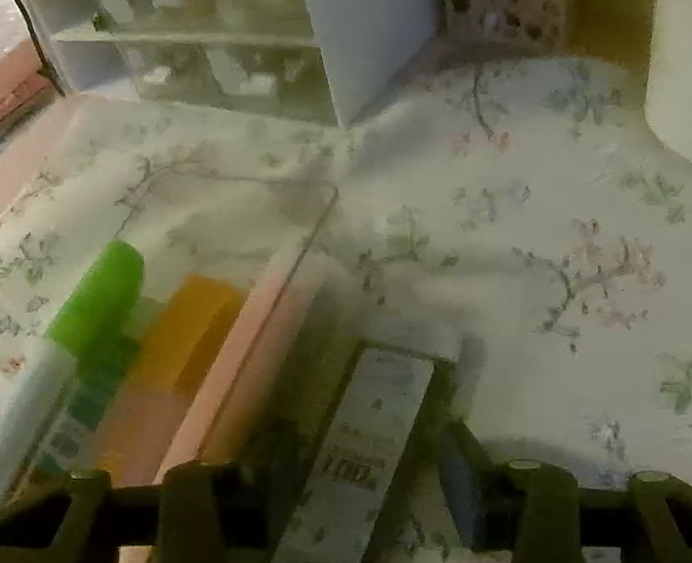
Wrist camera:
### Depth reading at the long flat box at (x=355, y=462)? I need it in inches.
6.5 in

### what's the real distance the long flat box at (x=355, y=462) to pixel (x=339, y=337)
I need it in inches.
1.8 in

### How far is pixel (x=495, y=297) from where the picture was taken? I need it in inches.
7.6 in

